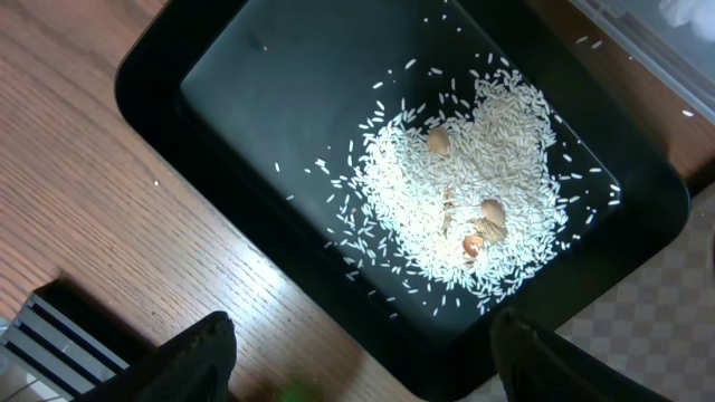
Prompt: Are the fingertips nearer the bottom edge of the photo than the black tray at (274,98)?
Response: yes

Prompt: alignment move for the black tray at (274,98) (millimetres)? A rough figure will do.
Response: 53 millimetres to the left, then 30 millimetres up

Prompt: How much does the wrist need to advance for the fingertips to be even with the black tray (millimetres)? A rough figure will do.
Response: 160 millimetres

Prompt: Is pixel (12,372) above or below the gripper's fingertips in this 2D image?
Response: below

